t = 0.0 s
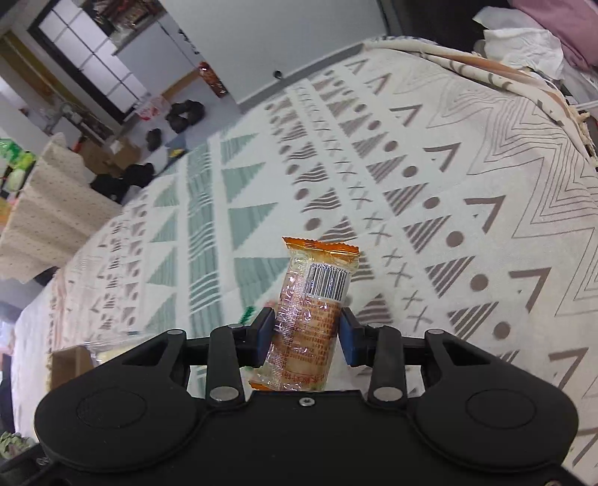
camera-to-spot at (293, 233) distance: 0.306 m
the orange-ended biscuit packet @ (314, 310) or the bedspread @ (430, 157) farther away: The bedspread
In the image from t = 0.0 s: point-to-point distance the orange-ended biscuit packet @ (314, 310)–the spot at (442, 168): 0.222 m
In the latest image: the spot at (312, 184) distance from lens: 0.326 m
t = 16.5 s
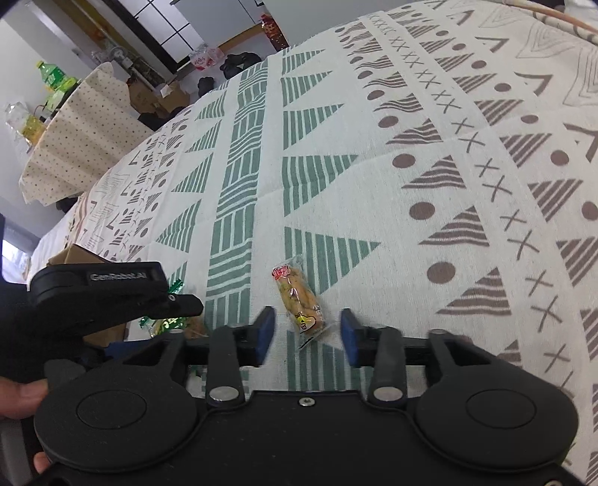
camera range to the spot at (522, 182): 0.145 m
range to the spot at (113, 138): 0.697 m
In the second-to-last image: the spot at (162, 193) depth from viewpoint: 0.480 m
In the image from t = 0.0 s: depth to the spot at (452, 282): 0.213 m
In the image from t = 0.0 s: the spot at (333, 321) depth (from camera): 0.121 m
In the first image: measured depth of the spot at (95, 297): 0.462 m
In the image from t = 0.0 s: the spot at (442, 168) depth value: 0.258 m
